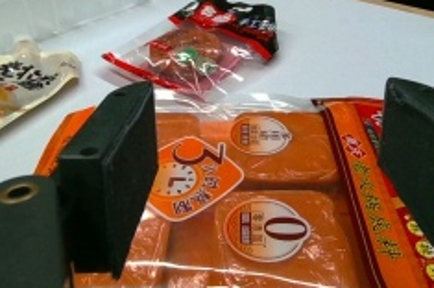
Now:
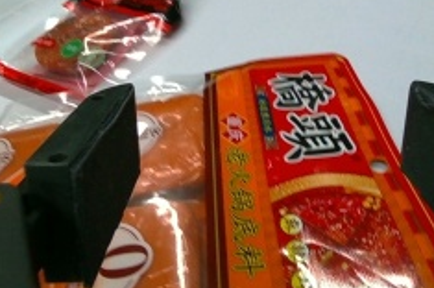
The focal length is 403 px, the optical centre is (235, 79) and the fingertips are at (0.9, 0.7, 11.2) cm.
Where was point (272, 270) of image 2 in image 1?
[408, 258]
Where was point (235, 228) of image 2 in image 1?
[372, 221]
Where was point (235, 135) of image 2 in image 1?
[355, 151]
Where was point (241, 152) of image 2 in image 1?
[363, 165]
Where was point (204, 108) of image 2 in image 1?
[324, 125]
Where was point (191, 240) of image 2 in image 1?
[338, 223]
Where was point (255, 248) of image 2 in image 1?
[391, 239]
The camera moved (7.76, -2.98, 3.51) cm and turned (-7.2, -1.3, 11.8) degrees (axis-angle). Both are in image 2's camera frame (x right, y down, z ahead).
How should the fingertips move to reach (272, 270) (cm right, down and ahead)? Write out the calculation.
Same point in image 1: (408, 258)
Lens distortion: small
Without the rotation = (408, 258) rotated by (7.2, 1.3, -11.8) degrees = (439, 164)
Disparity in x = 439 - 272 = 167 px
Pixels from centre = 439 - 235 = 204 px
Depth = (focal length * move right - pixels from centre * move ahead) / disparity = (403 * 7.76 - 204 * 3.51) / 167 = (3127.28 - 716.04) / 167 = 2411.24 / 167 = 14.4 cm
Right of the camera = (x - centre x) * depth / focal length = (272 - 235) * 14.4 / 403 = 1.3 cm
Down from the camera = (y - centre y) * depth / focal length = (270 - 79) * 14.4 / 403 = 6.8 cm
From the fingertips = (right, down, depth) - fingertips = (1.3, 6.8, 14.4) - (0.9, 0.7, 11.2) = (0.4, 6.1, 3.2) cm
Between the fingers? no
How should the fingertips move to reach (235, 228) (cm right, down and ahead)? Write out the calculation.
Same point in image 1: (372, 221)
Lens distortion: small
Without the rotation = (372, 221) rotated by (7.2, 1.3, -11.8) degrees = (398, 137)
Disparity in x = 398 - 235 = 163 px
Pixels from centre = 398 - 235 = 163 px
Depth = (focal length * move right - pixels from centre * move ahead) / disparity = (403 * 7.76 - 163 * 3.51) / 163 = (3127.28 - 572.13) / 163 = 2555.15 / 163 = 15.7 cm
Right of the camera = (x - centre x) * depth / focal length = (235 - 235) * 15.7 / 403 = 0.0 cm
Down from the camera = (y - centre y) * depth / focal length = (228 - 79) * 15.7 / 403 = 5.8 cm
From the fingertips = (right, down, depth) - fingertips = (0.0, 5.8, 15.7) - (0.9, 0.7, 11.2) = (-0.9, 5.1, 4.5) cm
Between the fingers? no
